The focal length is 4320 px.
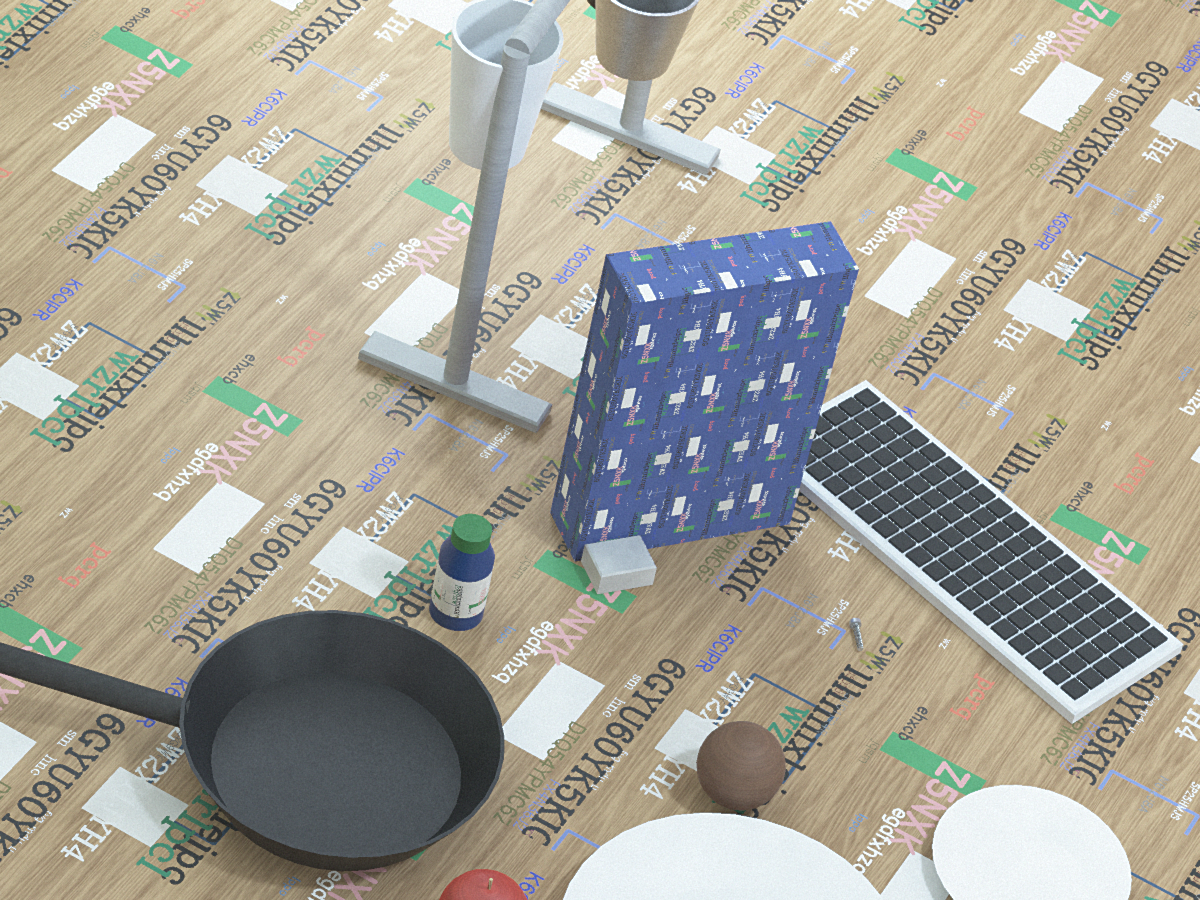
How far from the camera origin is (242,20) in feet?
12.45

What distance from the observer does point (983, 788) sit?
329.1cm

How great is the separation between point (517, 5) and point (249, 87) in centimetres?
47.1

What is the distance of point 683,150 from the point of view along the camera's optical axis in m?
3.75

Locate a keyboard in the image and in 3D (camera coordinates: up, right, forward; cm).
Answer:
(978, 556), at (-8.5, 30.2, 344.7)

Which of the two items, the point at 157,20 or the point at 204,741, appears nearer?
the point at 204,741

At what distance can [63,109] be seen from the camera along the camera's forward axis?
3675mm

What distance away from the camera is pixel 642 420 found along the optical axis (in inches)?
129.84

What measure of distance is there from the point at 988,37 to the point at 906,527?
66.5 centimetres

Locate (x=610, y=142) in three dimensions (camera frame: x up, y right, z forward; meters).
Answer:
(0.267, 0.009, 3.758)

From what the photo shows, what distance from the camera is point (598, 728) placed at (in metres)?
3.27

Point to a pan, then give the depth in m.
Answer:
(321, 734), 3.218 m

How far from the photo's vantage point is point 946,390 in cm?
360.1

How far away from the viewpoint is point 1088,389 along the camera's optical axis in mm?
3629

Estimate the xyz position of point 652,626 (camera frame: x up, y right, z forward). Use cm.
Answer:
(-13.7, 4.1, 335.6)

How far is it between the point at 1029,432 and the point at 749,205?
33.4 cm

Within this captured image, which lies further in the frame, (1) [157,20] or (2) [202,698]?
(1) [157,20]

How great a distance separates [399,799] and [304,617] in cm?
16.3
